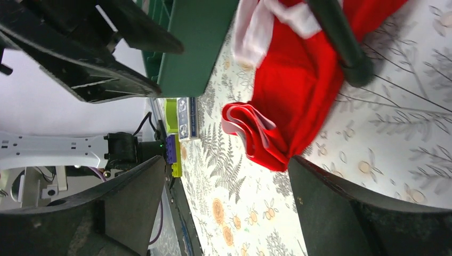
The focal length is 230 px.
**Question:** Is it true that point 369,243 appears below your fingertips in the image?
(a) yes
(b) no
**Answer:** a

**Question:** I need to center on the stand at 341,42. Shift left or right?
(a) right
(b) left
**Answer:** a

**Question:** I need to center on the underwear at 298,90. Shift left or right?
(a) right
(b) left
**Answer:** a

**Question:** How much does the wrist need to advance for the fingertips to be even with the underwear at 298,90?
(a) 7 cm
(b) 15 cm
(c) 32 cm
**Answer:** a

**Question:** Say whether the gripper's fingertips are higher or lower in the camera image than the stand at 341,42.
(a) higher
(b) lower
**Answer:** b

